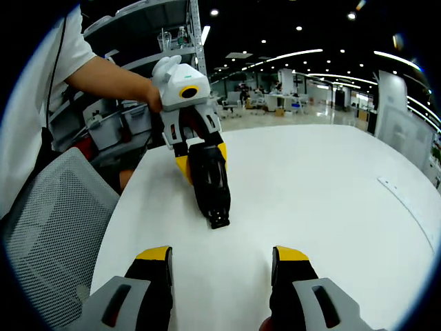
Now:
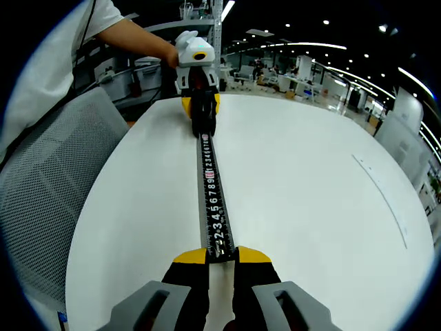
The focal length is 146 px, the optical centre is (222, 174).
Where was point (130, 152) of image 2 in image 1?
[125, 237]
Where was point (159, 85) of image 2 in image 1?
[150, 127]
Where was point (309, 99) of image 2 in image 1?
[299, 112]
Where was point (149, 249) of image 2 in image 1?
out of view
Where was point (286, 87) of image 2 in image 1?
[274, 105]
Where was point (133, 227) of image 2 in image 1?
out of view
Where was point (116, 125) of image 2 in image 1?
[102, 195]
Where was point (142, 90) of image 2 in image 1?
[133, 134]
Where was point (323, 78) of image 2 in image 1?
[306, 87]
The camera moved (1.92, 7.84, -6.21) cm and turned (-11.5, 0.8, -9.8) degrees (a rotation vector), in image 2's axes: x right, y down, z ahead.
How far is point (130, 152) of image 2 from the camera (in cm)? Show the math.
In image 1: (125, 237)
Lens distortion: too large to triangulate
Estimated depth ≈ 24.7 cm
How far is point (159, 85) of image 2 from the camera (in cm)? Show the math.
In image 1: (150, 127)
Lens distortion: too large to triangulate
Estimated depth ≈ 106.3 cm
